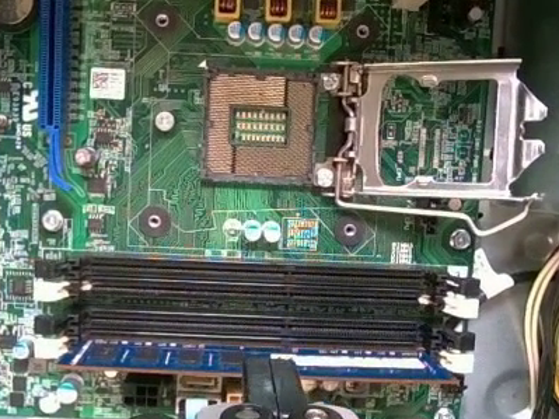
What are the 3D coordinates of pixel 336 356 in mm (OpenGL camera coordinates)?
(21, -53, -202)

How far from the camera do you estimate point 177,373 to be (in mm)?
187

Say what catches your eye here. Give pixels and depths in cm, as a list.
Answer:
- ram (217,356): 19.8 cm
- motherboard (202,66): 20.6 cm

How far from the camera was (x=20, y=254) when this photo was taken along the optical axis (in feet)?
0.669

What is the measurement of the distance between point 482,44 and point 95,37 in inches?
5.69

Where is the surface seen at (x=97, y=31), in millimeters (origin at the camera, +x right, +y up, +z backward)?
(-68, 66, -201)

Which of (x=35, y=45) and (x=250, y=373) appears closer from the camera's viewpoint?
(x=250, y=373)

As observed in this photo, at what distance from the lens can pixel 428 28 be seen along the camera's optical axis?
21.3 centimetres

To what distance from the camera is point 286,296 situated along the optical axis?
0.690 feet

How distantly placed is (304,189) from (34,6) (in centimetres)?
12.0

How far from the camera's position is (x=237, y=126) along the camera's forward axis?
208 mm

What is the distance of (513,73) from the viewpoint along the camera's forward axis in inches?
7.68

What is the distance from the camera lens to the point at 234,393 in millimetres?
204

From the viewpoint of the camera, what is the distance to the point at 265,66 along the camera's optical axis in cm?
20.8

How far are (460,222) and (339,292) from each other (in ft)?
0.178

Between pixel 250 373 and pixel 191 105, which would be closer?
pixel 250 373

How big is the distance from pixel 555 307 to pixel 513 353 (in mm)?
26
